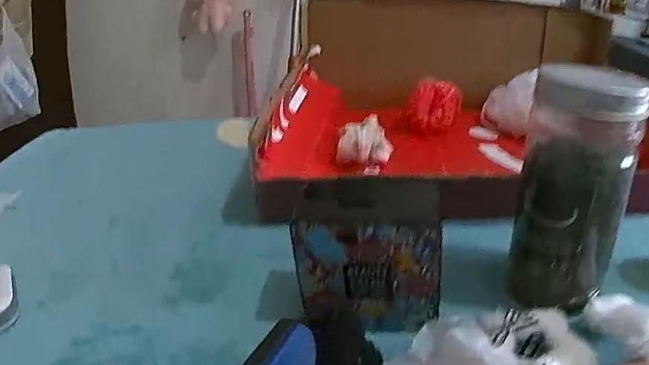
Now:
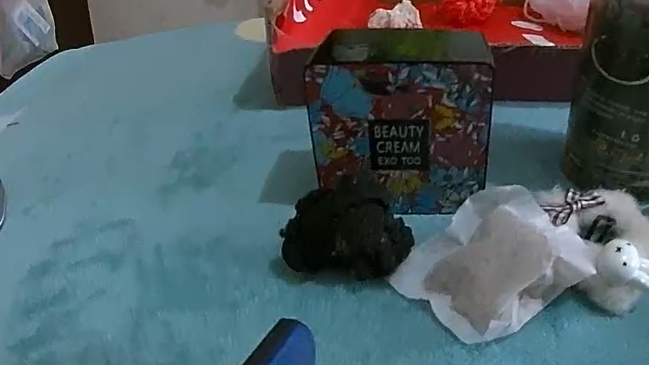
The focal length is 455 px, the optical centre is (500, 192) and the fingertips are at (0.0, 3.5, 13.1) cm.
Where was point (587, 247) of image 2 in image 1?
[519, 363]
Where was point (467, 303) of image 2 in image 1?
out of view
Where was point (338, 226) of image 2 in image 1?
[324, 351]
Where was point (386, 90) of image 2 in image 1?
[356, 240]
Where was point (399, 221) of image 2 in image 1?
[370, 344]
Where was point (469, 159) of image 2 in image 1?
[425, 291]
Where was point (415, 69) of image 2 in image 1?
[379, 226]
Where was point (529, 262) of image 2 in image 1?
out of view
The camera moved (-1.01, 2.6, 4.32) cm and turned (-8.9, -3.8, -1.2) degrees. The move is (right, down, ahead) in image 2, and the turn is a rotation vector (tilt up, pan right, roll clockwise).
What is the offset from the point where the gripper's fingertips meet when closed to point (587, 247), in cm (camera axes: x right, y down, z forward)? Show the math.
In image 1: (519, 363)
Lens distortion: small
Corrected for the turn = (519, 363) rotated by (8.9, 3.8, 1.2) degrees = (545, 287)
Shift in x = 545 - 587 = -42 px
Pixels from centre = 545 - 500 = 45 px
Depth = (focal length · move right - pixels from centre · move ahead) / shift = (455 · (-1.01) - 45 · 4.32) / (-42) = (-459.55 - 194.4) / (-42) = -653.95 / (-42) = 15.6 cm
Right of the camera = (x - centre x) · depth / focal length = (587 - 500) · 15.6 / 455 = 3.0 cm
Down from the camera = (y - centre y) · depth / focal length = (247 - 192) · 15.6 / 455 = 1.9 cm
Offset = (right, down, depth) - fingertips = (3.0, 1.9, 15.6) - (0.0, 3.5, 13.1) = (3.0, -1.6, 2.5) cm
Between the fingers? no
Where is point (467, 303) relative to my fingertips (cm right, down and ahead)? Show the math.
In image 1: out of view, so can't triangulate
Estimated depth ≈ 14.0 cm
Right of the camera = (x - centre x) · depth / focal length = (467 - 500) · 14.0 / 455 = -1.0 cm
Down from the camera = (y - centre y) · depth / focal length = (303 - 192) · 14.0 / 455 = 3.4 cm
Offset = (right, down, depth) - fingertips = (-1.0, 3.4, 14.0) - (0.0, 3.5, 13.1) = (-1.0, -0.1, 0.9) cm
Between the fingers? maybe
